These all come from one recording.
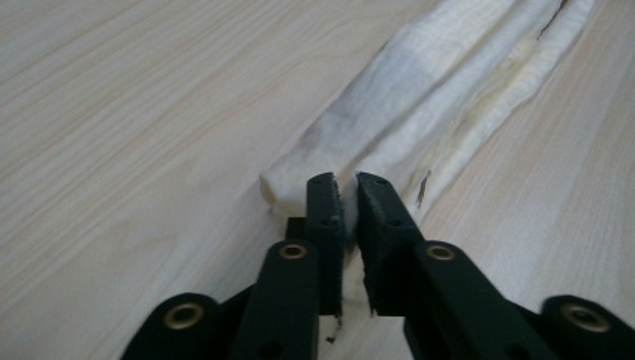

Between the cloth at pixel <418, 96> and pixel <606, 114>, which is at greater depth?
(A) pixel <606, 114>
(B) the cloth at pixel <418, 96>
(A)
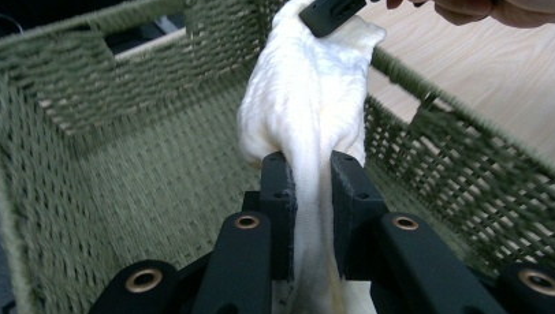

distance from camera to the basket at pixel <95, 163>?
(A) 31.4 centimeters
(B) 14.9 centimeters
(A)
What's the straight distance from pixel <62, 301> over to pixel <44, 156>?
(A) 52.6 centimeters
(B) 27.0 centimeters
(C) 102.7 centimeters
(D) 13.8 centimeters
(D)
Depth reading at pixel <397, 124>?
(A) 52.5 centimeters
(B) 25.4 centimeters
(B)
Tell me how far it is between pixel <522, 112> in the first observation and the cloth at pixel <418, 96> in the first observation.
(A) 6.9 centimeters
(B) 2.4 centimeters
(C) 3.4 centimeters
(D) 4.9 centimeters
(A)
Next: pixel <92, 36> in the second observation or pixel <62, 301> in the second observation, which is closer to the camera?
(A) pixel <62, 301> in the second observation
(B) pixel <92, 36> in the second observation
(A)
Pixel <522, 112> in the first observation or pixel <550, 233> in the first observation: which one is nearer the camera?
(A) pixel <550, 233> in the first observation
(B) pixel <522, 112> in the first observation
(A)
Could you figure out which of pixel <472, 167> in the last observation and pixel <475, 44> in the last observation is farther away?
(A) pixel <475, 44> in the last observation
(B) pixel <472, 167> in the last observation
(A)
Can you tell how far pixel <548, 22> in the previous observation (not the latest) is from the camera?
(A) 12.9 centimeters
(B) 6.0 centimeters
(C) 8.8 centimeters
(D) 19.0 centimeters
(D)
